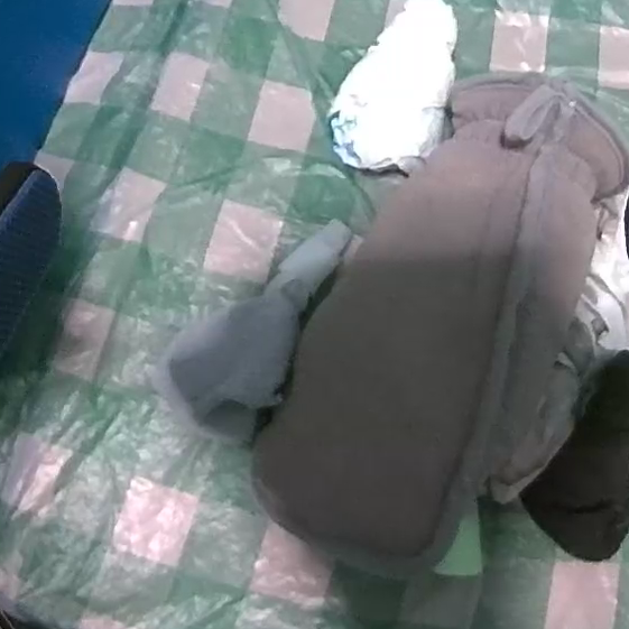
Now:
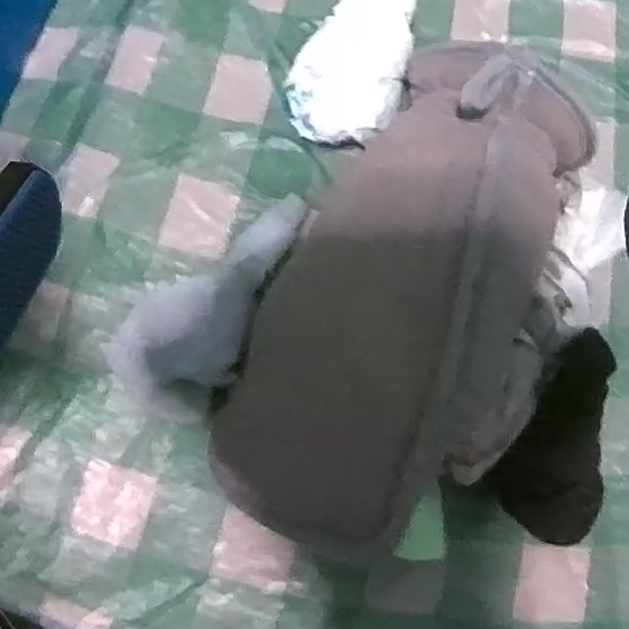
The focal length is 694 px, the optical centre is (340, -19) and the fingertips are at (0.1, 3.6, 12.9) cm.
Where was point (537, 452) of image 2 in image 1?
[568, 469]
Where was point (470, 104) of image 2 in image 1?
[514, 135]
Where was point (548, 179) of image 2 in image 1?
[587, 207]
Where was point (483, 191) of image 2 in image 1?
[526, 219]
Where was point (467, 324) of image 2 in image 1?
[511, 350]
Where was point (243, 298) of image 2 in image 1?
[288, 322]
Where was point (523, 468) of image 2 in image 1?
[553, 484]
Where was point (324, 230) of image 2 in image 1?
[368, 256]
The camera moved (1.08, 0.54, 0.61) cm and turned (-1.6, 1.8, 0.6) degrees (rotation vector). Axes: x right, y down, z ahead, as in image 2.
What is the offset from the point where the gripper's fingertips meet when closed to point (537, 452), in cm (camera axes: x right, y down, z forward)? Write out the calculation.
Match in image 1: (568, 469)
Lens distortion: too large to triangulate
Depth ≈ 20.1 cm
Right of the camera ≈ 7.1 cm
Down from the camera ≈ 17.1 cm
Offset = (right, down, depth) − fingertips = (7.1, 17.1, 20.1) − (0.1, 3.6, 12.9) = (7.0, 13.5, 7.2) cm
Between the fingers? no
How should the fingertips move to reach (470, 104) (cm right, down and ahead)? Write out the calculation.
Match in image 1: (514, 135)
Lens distortion: too large to triangulate
Depth ≈ 26.4 cm
Right of the camera ≈ 5.1 cm
Down from the camera ≈ 4.8 cm
Offset = (right, down, depth) − fingertips = (5.1, 4.8, 26.4) − (0.1, 3.6, 12.9) = (5.0, 1.2, 13.5) cm
Between the fingers? no
